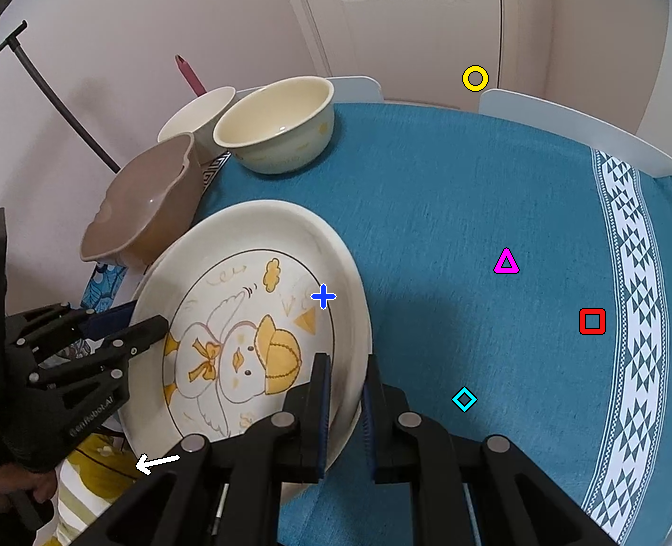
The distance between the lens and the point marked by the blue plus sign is 14.4 centimeters.
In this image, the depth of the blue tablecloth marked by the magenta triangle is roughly 16.0 centimeters.
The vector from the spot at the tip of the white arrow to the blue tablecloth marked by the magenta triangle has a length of 28.1 centimeters.
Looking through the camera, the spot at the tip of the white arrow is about 13.2 centimeters away.
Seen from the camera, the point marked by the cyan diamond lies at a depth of 13.3 centimeters.
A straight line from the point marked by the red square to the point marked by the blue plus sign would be 16.7 centimeters long.
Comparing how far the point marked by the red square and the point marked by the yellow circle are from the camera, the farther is the point marked by the yellow circle.
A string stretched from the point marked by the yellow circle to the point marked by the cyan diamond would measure 117.6 centimeters.
